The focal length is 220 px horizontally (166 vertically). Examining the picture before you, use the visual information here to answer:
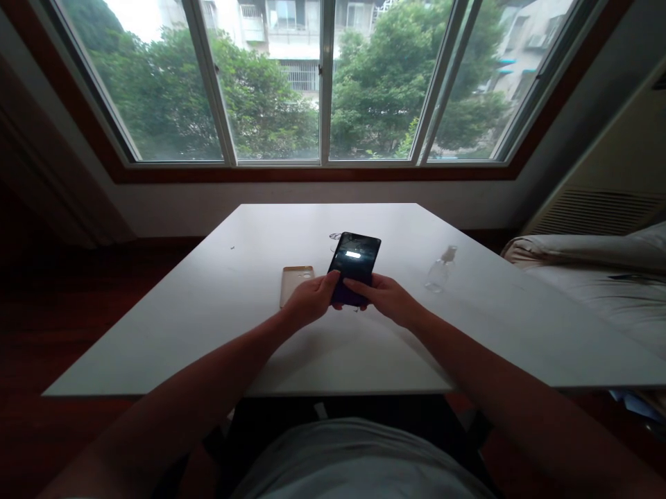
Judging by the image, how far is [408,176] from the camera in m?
1.873

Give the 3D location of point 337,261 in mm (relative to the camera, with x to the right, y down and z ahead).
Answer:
(6, 29, 374)

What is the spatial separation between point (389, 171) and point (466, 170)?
2.315 ft

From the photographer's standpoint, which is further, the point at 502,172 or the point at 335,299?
the point at 502,172

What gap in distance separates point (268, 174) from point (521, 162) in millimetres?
2105

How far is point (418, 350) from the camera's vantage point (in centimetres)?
37.2

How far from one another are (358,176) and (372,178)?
12.9 centimetres

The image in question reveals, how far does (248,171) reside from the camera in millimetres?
1656

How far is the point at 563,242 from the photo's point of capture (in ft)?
4.293

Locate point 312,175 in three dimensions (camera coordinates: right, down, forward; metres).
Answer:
(-0.170, -0.773, 1.690)

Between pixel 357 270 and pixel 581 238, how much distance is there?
5.158 ft

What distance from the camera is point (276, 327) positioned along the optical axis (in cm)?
30.6

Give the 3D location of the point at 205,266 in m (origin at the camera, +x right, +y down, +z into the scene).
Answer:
(-0.358, 0.064, 0.576)

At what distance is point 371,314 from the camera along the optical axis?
0.417m

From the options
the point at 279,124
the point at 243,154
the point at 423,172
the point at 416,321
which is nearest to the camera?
the point at 416,321

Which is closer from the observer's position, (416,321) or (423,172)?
(416,321)

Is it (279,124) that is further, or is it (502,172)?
(279,124)

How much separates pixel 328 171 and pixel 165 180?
4.313 ft

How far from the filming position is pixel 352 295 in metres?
0.369

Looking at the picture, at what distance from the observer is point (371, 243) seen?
39.4 cm

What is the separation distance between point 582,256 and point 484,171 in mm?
1185

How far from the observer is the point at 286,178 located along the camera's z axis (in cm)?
170.7

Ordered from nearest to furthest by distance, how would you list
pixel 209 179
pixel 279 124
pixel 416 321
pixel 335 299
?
1. pixel 416 321
2. pixel 335 299
3. pixel 209 179
4. pixel 279 124
